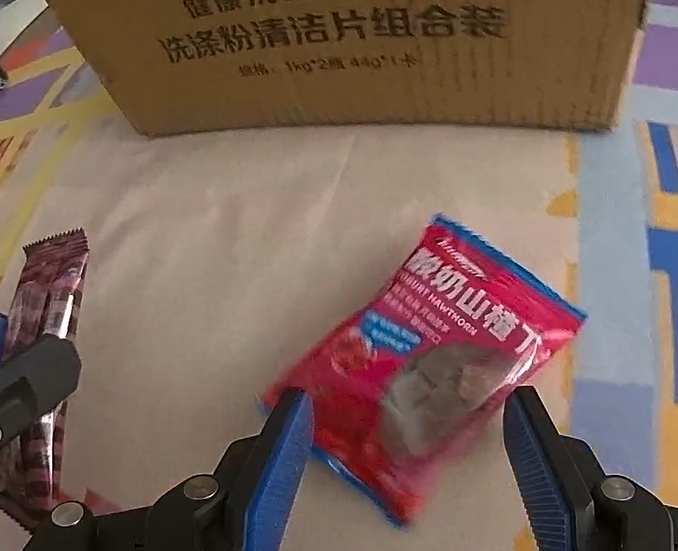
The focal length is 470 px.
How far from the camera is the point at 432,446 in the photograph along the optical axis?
4.43 inches

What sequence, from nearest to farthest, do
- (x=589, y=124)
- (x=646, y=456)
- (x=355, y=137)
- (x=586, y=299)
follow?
1. (x=646, y=456)
2. (x=586, y=299)
3. (x=589, y=124)
4. (x=355, y=137)

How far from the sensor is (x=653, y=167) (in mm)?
144

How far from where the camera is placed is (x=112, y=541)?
0.225ft

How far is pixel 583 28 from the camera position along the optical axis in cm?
11.7

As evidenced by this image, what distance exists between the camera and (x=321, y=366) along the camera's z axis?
13.0 cm

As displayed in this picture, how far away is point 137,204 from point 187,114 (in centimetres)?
4.8

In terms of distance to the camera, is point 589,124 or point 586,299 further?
point 589,124

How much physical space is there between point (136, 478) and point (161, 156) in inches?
5.87

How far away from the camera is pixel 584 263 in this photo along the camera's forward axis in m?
0.136

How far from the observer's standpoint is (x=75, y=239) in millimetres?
144

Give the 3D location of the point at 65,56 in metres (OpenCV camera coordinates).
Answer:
(-0.264, -0.199, 0.357)

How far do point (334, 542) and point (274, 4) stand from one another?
0.549ft

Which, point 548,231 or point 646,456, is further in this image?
point 548,231

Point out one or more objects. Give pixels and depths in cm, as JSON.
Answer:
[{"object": "red hawthorn snack packet", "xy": [429, 363], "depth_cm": 12.0}]

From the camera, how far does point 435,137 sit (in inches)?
6.95

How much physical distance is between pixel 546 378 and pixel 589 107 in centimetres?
9.9

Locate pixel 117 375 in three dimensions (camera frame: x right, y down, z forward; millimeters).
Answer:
(-86, 38, 165)
